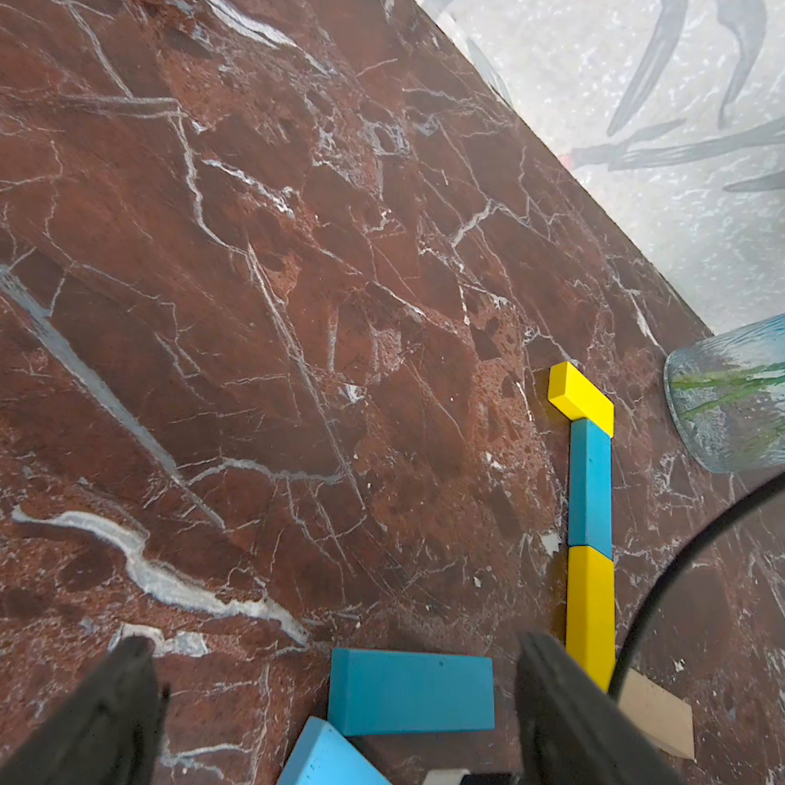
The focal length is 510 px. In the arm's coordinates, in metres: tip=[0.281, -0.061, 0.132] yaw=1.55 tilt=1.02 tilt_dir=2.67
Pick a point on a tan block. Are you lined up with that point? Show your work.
Tan block: pixel (656, 713)
Where the gripper would land if it went straight down: (142, 635)
Gap right in the picture ~ 0.325 m
Gap up in the picture ~ -0.051 m
Picture right, in the arm's axes = (cos(yaw), sin(yaw)) = (cos(1.55), sin(1.55)) = (0.021, 1.000)
Picture up, in the arm's axes = (-sin(yaw), cos(yaw)) = (-1.000, 0.021)
Move = gap right * picture right + gap up * picture up = 0.325 * (0.021, 1.000) + (-0.051) * (-1.000, 0.021) = (0.058, 0.324) m
Goal = tip + move = (0.281, -0.061) + (0.058, 0.324) = (0.339, 0.263) m
Length of the move = sqrt(0.058**2 + 0.324**2) = 0.329 m
Lined up (within 0.02 m)? 0.329 >= 0.02, so no
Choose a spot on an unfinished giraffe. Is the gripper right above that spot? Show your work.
Unfinished giraffe: pixel (590, 485)
Where the gripper would land if it went straight down: (142, 635)
Gap right in the picture ~ 0.290 m
Gap up in the picture ~ 0.081 m
Picture right, in the arm's axes = (cos(yaw), sin(yaw)) = (cos(1.55), sin(1.55)) = (0.021, 1.000)
Picture up, in the arm's axes = (-sin(yaw), cos(yaw)) = (-1.000, 0.021)
Move = gap right * picture right + gap up * picture up = 0.290 * (0.021, 1.000) + 0.081 * (-1.000, 0.021) = (-0.075, 0.292) m
Goal = tip + move = (0.281, -0.061) + (-0.075, 0.292) = (0.206, 0.231) m
Length of the move = sqrt((-0.075)**2 + 0.292**2) = 0.301 m
Lined up (within 0.02 m)? 0.301 >= 0.02, so no
